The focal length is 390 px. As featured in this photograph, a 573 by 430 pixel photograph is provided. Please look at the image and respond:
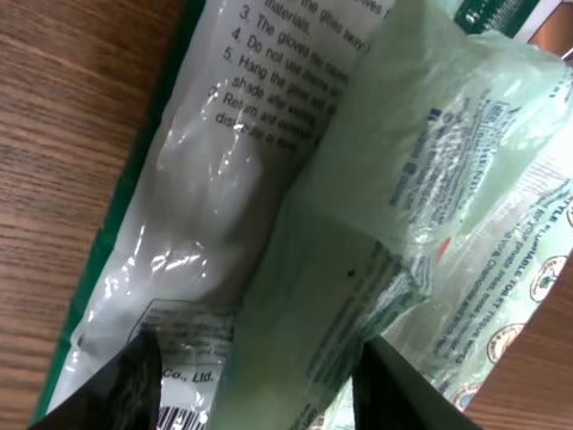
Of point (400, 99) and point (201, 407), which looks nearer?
point (400, 99)

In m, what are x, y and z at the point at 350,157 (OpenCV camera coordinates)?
(0.012, -0.011, 0.075)

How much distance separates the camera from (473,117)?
0.07 metres

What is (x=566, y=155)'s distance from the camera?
8.0 cm

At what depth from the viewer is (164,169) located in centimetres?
8.7

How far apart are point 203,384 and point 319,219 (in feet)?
0.22

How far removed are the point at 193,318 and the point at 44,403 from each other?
49mm

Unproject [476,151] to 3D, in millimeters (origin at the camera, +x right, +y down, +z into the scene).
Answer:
(33, -11, 71)

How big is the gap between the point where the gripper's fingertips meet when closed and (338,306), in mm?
30

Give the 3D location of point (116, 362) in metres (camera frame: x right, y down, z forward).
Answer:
(-0.033, 0.029, 0.073)

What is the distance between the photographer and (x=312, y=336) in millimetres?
81

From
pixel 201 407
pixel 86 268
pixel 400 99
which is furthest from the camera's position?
pixel 201 407

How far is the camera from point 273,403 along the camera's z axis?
0.09m

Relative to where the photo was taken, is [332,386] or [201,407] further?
[201,407]

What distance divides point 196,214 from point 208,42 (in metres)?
0.04

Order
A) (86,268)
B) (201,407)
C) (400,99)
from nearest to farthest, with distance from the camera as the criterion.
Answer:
(400,99) < (86,268) < (201,407)

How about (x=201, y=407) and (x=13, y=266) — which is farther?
(x=201, y=407)

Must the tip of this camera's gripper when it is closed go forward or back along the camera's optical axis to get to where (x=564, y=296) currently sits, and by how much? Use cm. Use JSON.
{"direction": "forward", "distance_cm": 8.5}

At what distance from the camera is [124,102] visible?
3.05 inches

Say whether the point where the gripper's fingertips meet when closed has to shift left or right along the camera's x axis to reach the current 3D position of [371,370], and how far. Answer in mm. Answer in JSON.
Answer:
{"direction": "right", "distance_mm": 25}

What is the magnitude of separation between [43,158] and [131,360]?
0.04 metres

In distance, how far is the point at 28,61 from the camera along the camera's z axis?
0.07 m

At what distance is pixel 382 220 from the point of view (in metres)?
0.07

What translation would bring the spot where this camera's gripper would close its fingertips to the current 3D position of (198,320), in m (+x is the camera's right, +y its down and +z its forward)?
(-0.016, -0.005, 0.011)

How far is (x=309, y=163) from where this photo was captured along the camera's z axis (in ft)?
0.31
